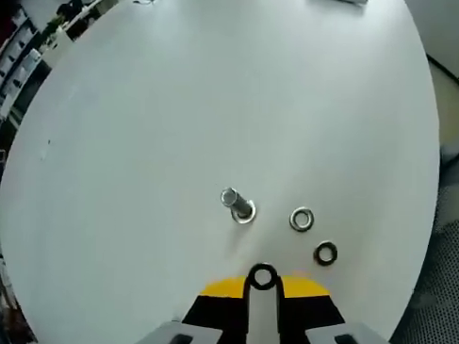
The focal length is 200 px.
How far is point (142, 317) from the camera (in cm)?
14.2
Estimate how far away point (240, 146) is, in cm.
17.5
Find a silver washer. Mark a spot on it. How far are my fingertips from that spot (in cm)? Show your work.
Where the fingertips would meet: at (255, 266), depth ≈ 12.4 cm
Silver washer: at (302, 227), depth ≈ 15.4 cm
Forward = object depth - fingertip depth = 15.4 - 12.4 = 3.0 cm
Right of the fingertips ≈ 3.6 cm
Down from the fingertips ≈ -2.0 cm
Distance = sqrt(forward^2 + right^2 + down^2) = sqrt(3.0^2 + 3.6^2 + (-2.0)^2) = 5.1 cm
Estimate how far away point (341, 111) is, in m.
0.178
